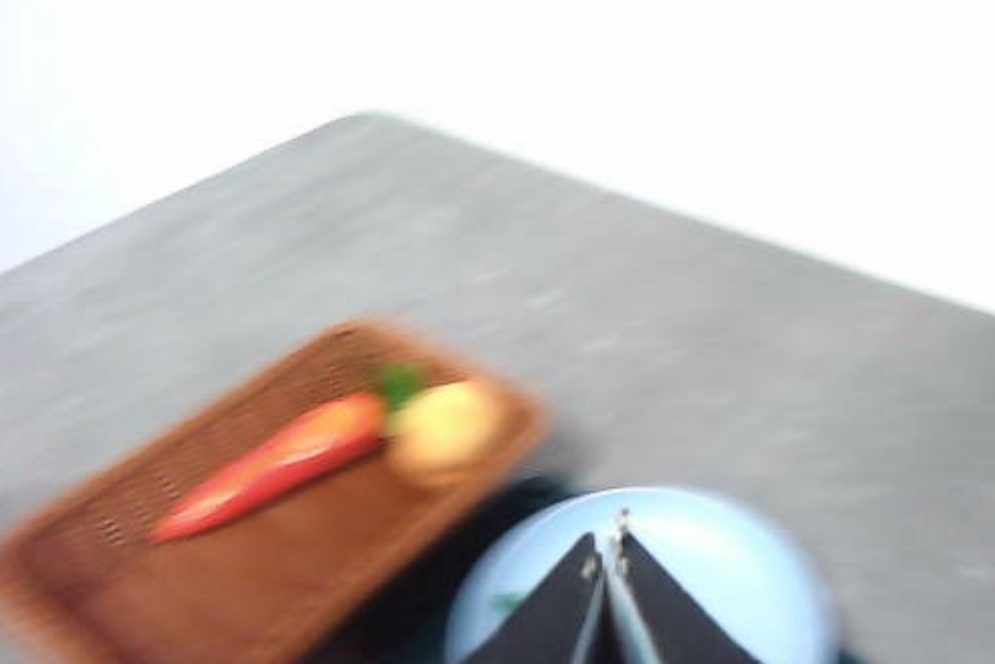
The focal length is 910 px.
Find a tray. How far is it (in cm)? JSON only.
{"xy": [171, 632], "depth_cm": 52.8}
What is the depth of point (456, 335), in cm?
75.7
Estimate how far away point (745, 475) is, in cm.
63.0
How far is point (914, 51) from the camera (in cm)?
68.4
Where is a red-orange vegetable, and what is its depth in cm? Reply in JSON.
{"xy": [338, 432], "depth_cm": 59.6}
